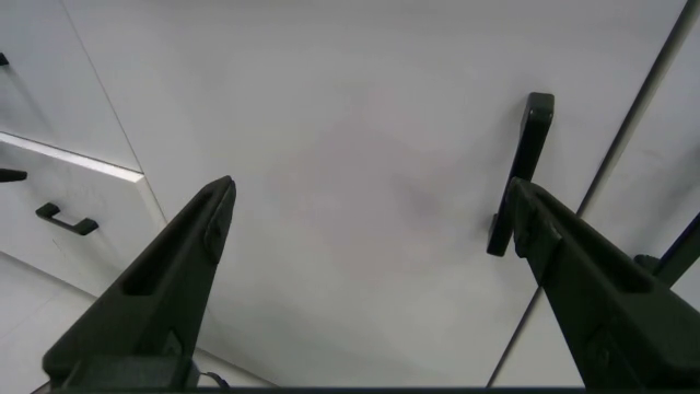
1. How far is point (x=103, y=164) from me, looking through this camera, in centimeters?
42 cm
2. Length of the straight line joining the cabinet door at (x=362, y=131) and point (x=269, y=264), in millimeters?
216 mm
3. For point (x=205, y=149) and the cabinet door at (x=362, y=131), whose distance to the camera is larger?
point (x=205, y=149)
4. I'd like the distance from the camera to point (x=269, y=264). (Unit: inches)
15 in
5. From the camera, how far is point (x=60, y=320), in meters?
0.80 m
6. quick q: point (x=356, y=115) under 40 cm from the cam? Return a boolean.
true
